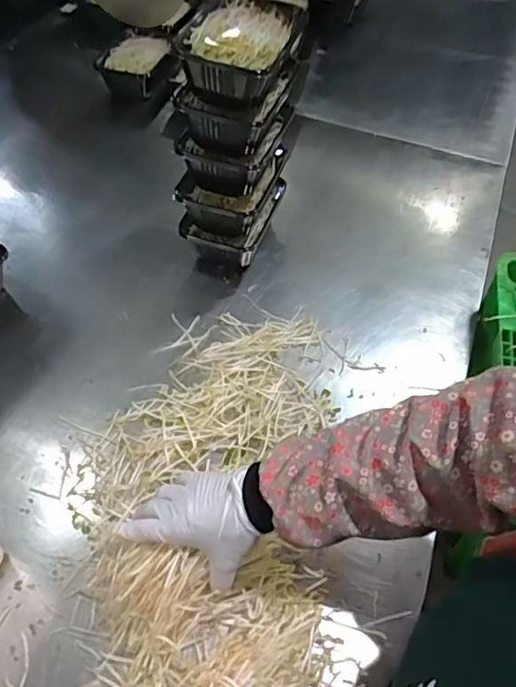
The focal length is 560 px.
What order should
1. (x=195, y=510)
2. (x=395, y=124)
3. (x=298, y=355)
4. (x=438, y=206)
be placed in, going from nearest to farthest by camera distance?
(x=195, y=510)
(x=298, y=355)
(x=438, y=206)
(x=395, y=124)

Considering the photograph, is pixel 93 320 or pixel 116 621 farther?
pixel 93 320

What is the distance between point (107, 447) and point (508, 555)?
0.48 metres

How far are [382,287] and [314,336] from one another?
0.476 ft

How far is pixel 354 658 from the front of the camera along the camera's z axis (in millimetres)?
544

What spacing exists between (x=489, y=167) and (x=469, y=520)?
0.84 m

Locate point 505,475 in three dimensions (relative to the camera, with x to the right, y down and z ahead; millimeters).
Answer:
(163, 87, 364)

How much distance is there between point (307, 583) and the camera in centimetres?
58.3

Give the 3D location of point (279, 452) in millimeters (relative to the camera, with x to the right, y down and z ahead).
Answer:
(19, 98, 503)

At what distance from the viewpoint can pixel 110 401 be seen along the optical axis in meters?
0.72

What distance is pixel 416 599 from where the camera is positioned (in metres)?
0.58

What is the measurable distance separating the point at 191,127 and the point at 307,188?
389mm

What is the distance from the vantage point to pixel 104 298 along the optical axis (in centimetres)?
80.5

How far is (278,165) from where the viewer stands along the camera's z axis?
2.778ft

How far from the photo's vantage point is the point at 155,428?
0.68m

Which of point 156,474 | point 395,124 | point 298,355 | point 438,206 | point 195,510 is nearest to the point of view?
point 195,510

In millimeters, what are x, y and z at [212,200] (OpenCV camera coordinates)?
(-63, -197, 775)

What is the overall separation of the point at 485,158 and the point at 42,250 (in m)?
0.84

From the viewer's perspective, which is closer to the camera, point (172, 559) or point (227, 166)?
point (172, 559)

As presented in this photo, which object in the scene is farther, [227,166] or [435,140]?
[435,140]

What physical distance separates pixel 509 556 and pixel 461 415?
0.356ft

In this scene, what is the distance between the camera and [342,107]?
116.7 centimetres

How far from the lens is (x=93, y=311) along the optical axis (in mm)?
795
